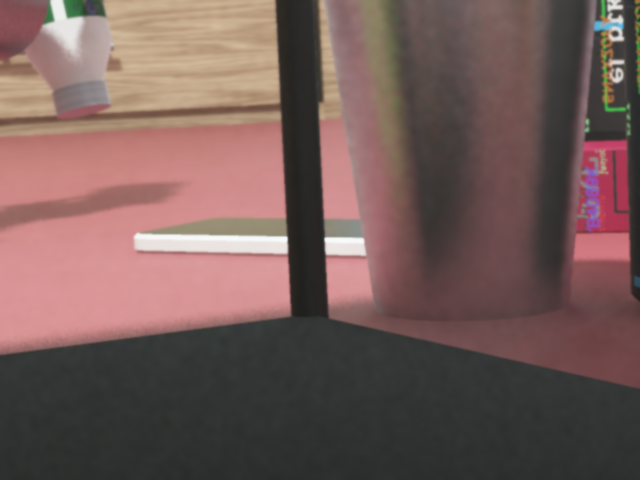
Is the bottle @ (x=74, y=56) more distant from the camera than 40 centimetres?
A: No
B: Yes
B
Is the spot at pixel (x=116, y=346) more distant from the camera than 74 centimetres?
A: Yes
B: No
B
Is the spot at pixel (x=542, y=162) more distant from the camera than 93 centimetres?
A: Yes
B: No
B
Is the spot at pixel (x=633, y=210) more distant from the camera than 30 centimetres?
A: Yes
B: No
A
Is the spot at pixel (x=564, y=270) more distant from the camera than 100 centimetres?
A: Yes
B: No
B
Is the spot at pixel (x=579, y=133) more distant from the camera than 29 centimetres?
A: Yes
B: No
A
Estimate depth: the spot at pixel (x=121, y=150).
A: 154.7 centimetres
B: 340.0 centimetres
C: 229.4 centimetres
A
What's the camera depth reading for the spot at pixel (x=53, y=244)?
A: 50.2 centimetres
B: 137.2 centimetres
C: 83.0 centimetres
C
